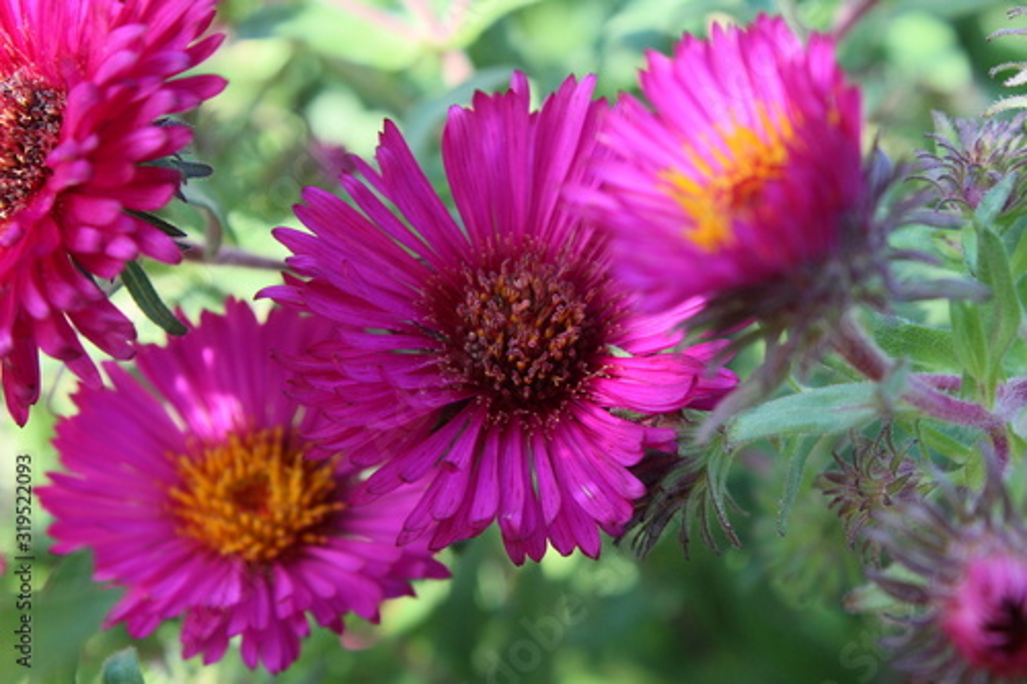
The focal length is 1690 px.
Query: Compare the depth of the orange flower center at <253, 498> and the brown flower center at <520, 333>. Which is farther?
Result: The orange flower center
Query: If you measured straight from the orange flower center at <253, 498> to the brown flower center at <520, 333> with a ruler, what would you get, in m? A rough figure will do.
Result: 0.04 m
